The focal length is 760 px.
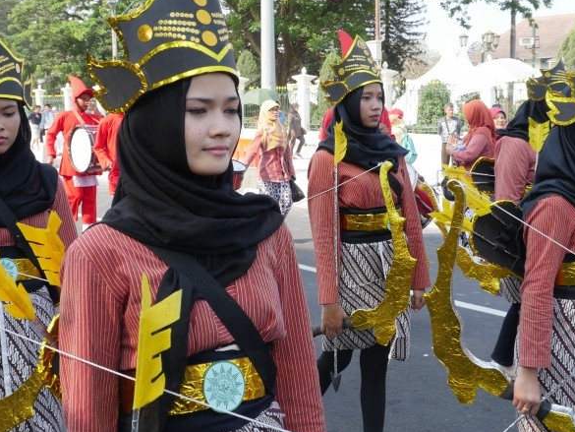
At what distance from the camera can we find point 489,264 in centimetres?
389

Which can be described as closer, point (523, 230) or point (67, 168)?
point (523, 230)

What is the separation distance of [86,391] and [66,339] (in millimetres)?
124

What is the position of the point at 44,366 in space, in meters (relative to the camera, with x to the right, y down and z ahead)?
(-0.60, 0.37, 1.85)

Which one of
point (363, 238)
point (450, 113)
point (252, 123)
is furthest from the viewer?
point (252, 123)

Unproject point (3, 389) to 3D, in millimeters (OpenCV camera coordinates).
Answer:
(-1072, 653, 2847)

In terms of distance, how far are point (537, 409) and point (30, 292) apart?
196 cm

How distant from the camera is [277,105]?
370 inches

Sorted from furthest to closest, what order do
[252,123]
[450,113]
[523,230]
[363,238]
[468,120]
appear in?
1. [252,123]
2. [450,113]
3. [468,120]
4. [363,238]
5. [523,230]

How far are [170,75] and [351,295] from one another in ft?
8.20

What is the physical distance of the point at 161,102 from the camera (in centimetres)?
162

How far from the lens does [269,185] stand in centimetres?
953

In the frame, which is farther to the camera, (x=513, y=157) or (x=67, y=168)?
(x=67, y=168)

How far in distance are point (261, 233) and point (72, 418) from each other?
1.89ft

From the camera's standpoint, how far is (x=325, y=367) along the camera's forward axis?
4.14 metres

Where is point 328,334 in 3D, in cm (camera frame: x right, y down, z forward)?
(21, 60, 387)

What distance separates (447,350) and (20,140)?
189cm

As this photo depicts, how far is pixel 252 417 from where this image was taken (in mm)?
1732

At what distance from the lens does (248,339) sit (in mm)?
1675

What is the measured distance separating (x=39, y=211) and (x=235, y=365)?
157 centimetres

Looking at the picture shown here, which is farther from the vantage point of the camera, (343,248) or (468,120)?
(468,120)

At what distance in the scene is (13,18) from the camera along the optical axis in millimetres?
49899

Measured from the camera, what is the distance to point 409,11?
43246 mm
